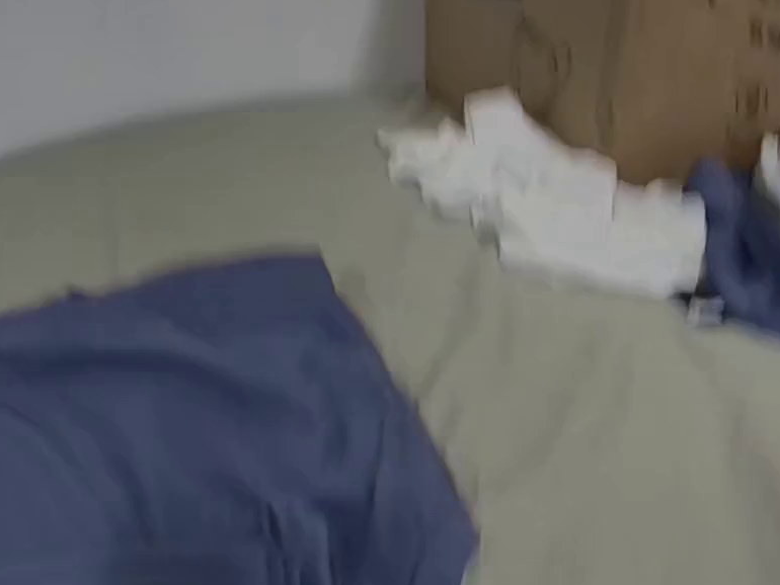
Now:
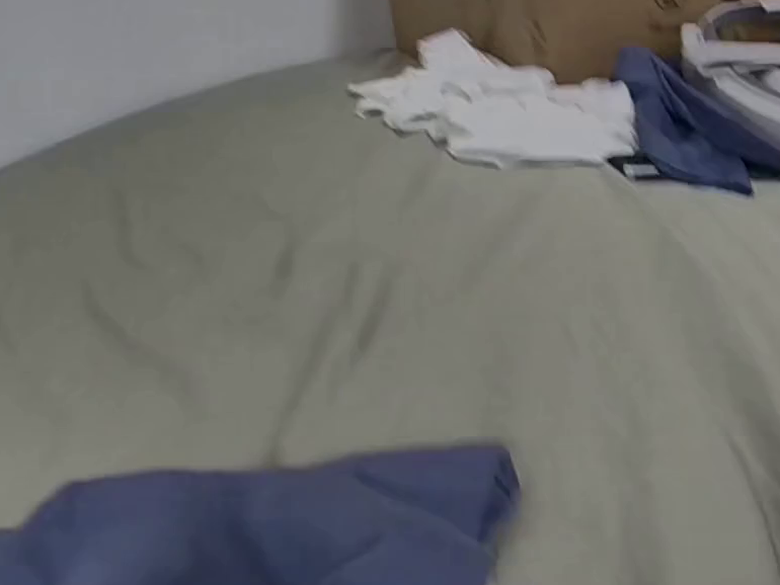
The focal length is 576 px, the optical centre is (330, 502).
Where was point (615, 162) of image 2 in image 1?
[682, 297]
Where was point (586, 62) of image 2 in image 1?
[653, 159]
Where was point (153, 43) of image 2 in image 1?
[168, 46]
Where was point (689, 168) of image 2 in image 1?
[754, 310]
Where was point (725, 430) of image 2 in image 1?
out of view
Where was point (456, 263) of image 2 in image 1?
[515, 435]
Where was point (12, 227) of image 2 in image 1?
out of view
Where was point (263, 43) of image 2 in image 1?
[285, 63]
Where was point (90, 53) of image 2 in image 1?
[99, 48]
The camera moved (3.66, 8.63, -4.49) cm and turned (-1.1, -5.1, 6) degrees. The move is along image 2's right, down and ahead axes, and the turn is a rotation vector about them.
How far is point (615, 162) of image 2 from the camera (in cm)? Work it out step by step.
Match in image 1: (682, 297)
Lens distortion: too large to triangulate
Depth by eye ~ 36.1 cm
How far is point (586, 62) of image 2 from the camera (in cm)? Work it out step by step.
Match in image 1: (653, 159)
Lens distortion: too large to triangulate
Depth by eye ~ 40.1 cm
